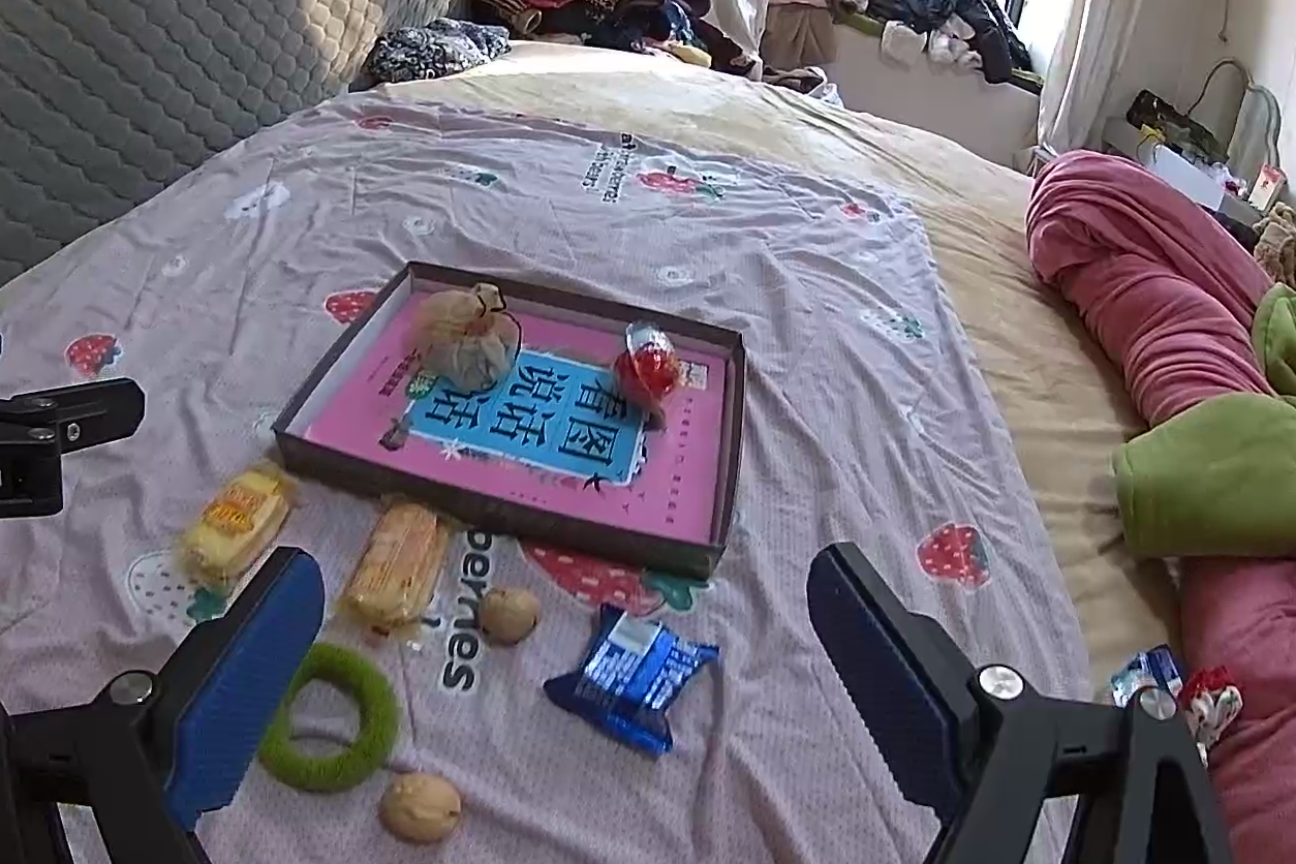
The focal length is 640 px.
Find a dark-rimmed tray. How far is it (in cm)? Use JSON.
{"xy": [723, 479], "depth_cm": 42.2}
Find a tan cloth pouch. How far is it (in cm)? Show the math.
Pixel: (465, 339)
Edges: (412, 352), (520, 328)
Apparent span = √((520 - 412)² + (352 - 328)²) = 111 px
Real span ≈ 8.7 cm
Depth = focal length · real span / apparent span = 640 · 8.7 / 111 = 50.2 cm
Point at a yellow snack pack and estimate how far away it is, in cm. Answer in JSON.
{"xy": [234, 522], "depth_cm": 33.3}
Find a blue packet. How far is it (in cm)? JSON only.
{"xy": [633, 673], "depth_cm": 29.1}
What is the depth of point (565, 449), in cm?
44.5
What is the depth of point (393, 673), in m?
0.299
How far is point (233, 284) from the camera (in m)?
0.552
